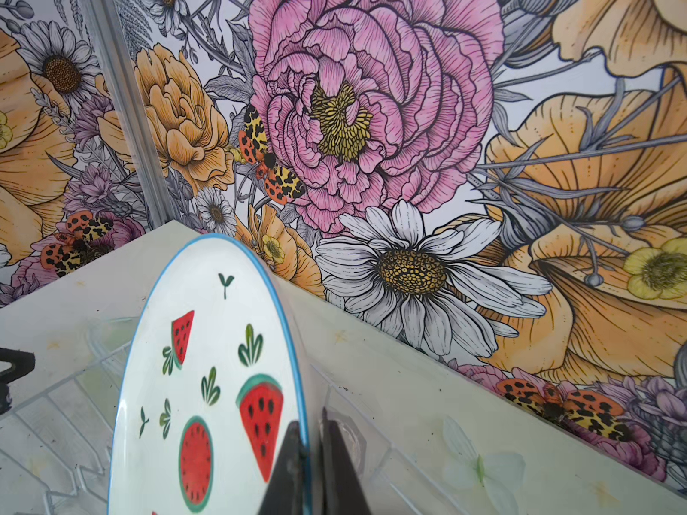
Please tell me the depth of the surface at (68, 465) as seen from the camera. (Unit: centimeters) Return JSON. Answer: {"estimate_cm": 30.4}
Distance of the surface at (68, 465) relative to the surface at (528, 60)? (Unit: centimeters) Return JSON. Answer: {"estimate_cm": 64.3}
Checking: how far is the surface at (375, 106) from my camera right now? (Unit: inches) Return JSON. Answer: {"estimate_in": 14.7}
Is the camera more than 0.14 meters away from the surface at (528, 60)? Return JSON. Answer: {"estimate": true}
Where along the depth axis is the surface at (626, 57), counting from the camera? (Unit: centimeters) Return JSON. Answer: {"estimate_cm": 26.7}
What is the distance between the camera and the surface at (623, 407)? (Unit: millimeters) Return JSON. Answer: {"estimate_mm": 398}
